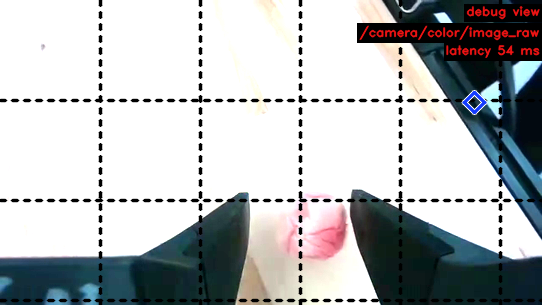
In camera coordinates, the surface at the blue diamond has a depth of 15.1 cm.
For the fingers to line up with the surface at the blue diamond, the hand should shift 10.2 cm to the right.
